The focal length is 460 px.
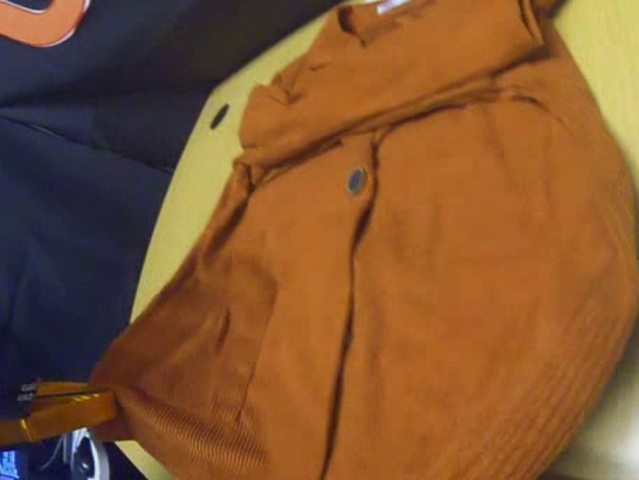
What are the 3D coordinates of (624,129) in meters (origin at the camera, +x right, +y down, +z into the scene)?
(0.157, -0.076, 0.198)

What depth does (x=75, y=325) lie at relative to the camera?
104.4 centimetres

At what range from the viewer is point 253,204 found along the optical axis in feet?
1.55

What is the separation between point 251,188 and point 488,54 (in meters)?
0.30

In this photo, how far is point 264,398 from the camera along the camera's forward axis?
330mm

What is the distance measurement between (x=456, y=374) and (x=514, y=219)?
0.10 m

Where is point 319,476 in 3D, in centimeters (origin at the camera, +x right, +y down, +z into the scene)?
(-0.6, 16.5, 24.8)

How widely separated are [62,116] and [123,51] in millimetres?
237

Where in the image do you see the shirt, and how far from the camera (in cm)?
[416, 276], 25.6 cm

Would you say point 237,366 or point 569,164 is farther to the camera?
point 237,366

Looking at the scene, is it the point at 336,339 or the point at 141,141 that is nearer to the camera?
the point at 336,339

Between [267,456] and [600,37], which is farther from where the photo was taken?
[267,456]

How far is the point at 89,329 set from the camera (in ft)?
3.49

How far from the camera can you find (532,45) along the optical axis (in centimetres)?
23.6

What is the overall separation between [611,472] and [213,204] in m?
0.57

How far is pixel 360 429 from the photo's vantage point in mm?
242

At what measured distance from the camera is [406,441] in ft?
0.70

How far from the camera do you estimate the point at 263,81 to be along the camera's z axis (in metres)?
0.68
